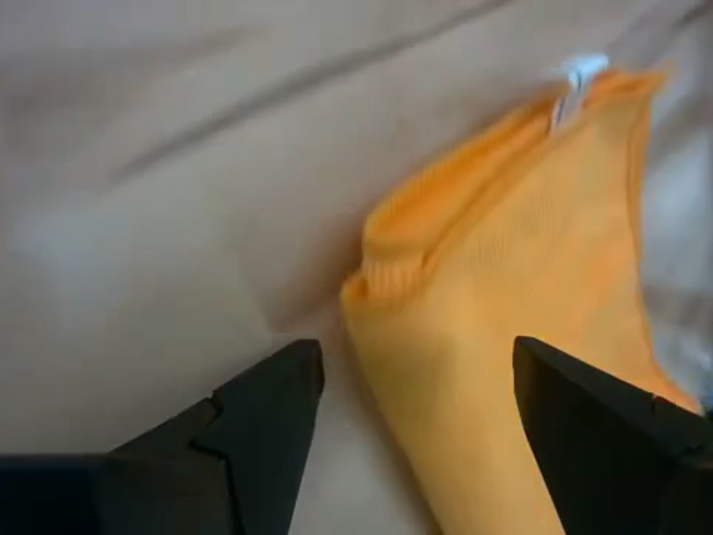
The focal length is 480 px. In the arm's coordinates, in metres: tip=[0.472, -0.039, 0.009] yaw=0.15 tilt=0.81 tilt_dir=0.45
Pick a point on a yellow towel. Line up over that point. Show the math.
Yellow towel: pixel (504, 237)
Where the gripper would land: (344, 336)
Gap right in the picture ≈ 0.069 m
Gap up in the picture ≈ 0.023 m
Picture right, in the arm's axes = (cos(yaw), sin(yaw)) = (cos(0.15), sin(0.15)) = (0.989, 0.149)
Picture up, in the arm's axes = (-sin(yaw), cos(yaw)) = (-0.149, 0.989)
Move = gap right × picture right + gap up × picture up = 0.069 × (0.989, 0.149) + 0.023 × (-0.149, 0.989) = (0.065, 0.033) m
Goal = tip + move = (0.472, -0.039) + (0.065, 0.033) = (0.537, -0.006) m
Length of the move = √(0.065² + 0.033²) = 0.073 m
Already lined up (within 0.02 m)? 0.073 ≥ 0.02, so no
